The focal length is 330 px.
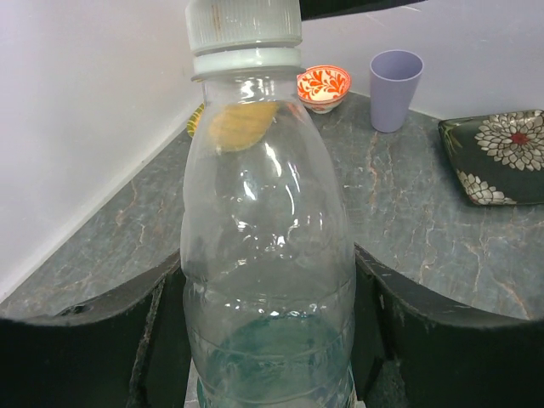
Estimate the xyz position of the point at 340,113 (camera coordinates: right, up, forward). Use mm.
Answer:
(131, 190, 690)

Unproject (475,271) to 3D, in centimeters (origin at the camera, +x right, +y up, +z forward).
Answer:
(28.4, -9.5, 47.2)

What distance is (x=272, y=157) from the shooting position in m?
0.088

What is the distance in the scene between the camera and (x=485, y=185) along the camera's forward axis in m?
0.535

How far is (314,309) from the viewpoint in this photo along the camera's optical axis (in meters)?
0.090

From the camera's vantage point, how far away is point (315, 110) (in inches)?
26.93

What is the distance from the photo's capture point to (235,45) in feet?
0.269

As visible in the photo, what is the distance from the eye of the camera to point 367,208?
55.5 centimetres

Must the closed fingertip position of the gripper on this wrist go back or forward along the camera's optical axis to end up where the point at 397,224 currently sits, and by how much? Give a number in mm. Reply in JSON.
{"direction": "forward", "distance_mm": 382}

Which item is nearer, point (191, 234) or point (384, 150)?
point (191, 234)

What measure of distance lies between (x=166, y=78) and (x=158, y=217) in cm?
29.3

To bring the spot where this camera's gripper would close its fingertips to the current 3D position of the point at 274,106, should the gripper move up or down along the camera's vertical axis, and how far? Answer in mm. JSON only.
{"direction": "up", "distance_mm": 45}

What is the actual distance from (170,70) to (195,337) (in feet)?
2.265

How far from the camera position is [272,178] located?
8.8cm

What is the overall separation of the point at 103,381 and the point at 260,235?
46 mm

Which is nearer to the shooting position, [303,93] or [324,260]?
[324,260]

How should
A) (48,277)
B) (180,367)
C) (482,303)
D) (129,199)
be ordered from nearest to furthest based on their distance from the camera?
(180,367)
(482,303)
(48,277)
(129,199)

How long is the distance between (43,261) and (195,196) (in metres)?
0.633

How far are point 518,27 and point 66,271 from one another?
0.836 m

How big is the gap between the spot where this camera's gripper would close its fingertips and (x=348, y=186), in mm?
456

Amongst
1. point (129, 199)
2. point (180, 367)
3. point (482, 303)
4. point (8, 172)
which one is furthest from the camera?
point (129, 199)

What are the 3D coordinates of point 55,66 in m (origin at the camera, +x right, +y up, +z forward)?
(-0.340, 0.213, 0.506)

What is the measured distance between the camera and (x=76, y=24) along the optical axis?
0.506m

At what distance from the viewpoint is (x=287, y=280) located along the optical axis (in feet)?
0.287

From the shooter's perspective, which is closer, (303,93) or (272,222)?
(272,222)

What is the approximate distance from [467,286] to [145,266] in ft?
1.619

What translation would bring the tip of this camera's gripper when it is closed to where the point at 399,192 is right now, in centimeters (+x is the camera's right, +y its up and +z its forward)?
(21.0, 4.0, 41.4)
